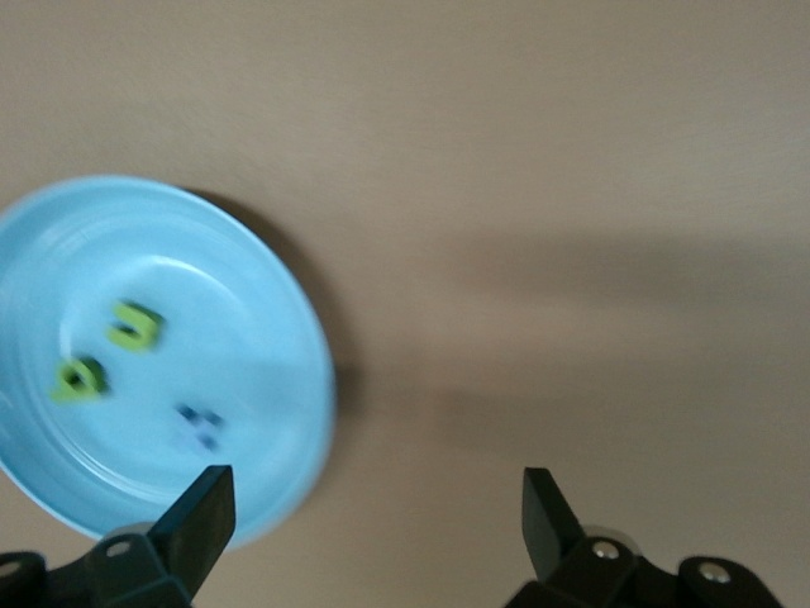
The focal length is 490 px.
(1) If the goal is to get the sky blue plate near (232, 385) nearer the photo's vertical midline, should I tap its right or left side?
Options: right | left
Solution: left
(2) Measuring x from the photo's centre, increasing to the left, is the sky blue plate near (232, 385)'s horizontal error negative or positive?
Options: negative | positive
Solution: positive
